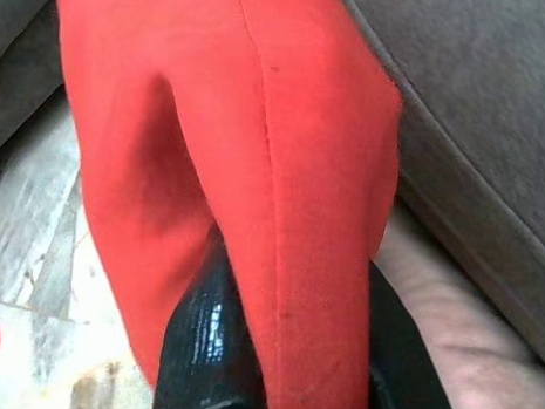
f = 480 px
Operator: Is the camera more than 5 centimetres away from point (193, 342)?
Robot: Yep.
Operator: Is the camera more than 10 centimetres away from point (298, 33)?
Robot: Nope.
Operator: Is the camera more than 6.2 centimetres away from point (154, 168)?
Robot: Yep.
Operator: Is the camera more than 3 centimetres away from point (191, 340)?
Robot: Yep.
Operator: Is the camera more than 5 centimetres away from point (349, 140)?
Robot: Yep.
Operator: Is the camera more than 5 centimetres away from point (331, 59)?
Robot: Yep.
